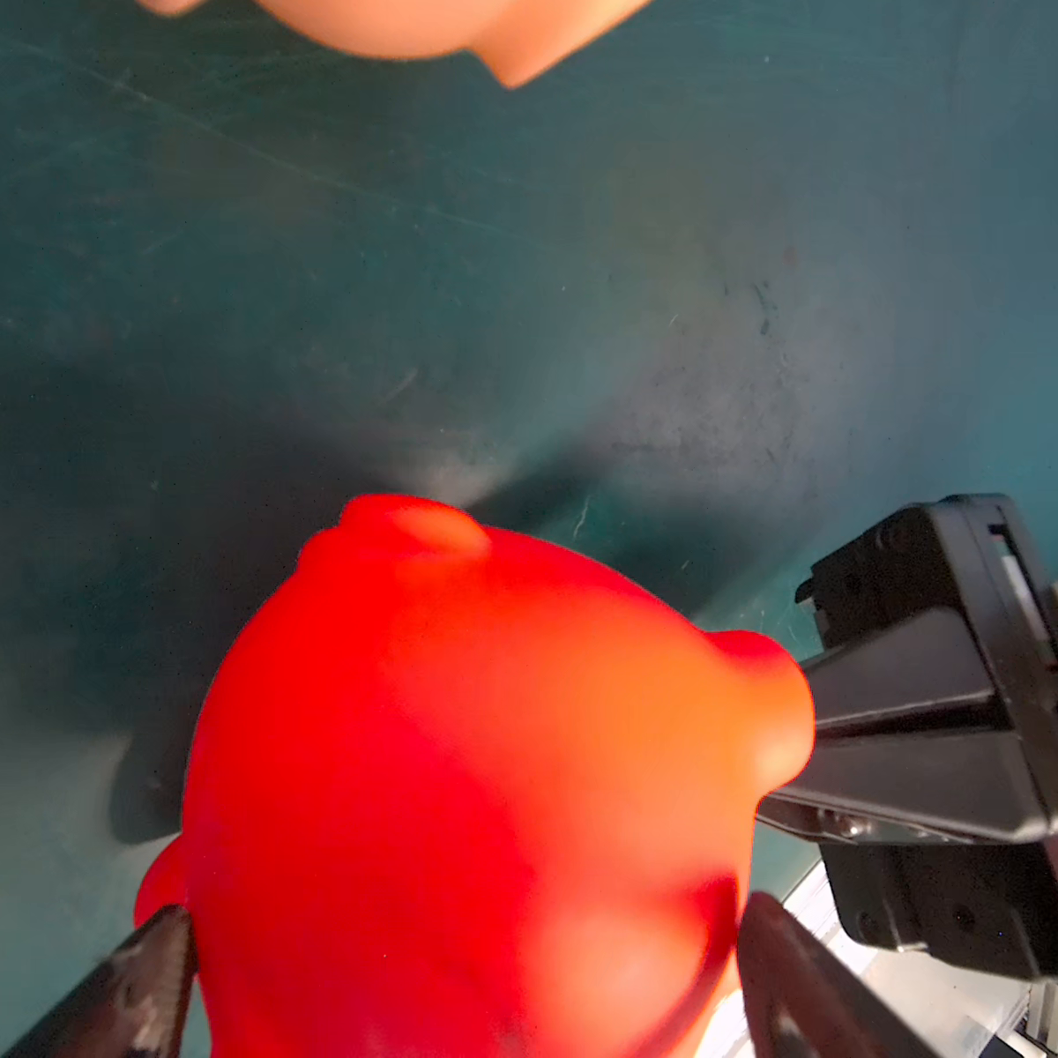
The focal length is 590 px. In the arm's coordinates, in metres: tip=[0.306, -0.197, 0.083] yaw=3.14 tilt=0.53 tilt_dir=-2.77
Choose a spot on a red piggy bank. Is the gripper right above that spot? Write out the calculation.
Red piggy bank: pixel (487, 755)
Going straight down, the gripper lands at: (464, 883)
Gap right in the image: about 0.001 m
Gap up in the image: about 0.026 m
Image right, in the arm's axes = (cos(yaw), sin(yaw)) = (cos(3.14), sin(3.14)) = (-1.000, 0.002)
Image up, in the arm's axes = (-sin(yaw), cos(yaw)) = (-0.002, -1.000)
Move = gap right * image right + gap up * image up = 0.001 * (-1.000, 0.002) + 0.026 * (-0.002, -1.000) = (-0.001, -0.026) m
New position = tip + move = (0.306, -0.197) + (-0.001, -0.026) = (0.305, -0.223) m
Length of the move = sqrt((-0.001)^2 + (-0.026)^2) = 0.026 m
Lined up (within 0.02 m)? 0.026 >= 0.02, so no
